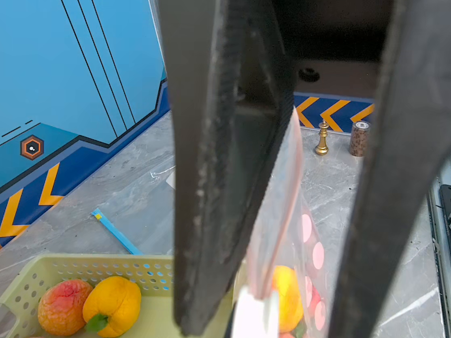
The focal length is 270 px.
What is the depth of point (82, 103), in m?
0.636
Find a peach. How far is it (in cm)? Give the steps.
Location: (60, 309)
Endpoints: (40, 302), (82, 310)
Size in the image = sqrt((82 - 40)^2 + (310 - 302)^2) = 43 px
True size ≈ 5.2 cm
Distance from the camera = focal length * true size / size in the image = 270 * 5.2 / 43 = 32.7 cm
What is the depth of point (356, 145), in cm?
62.2
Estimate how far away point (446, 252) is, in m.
0.430
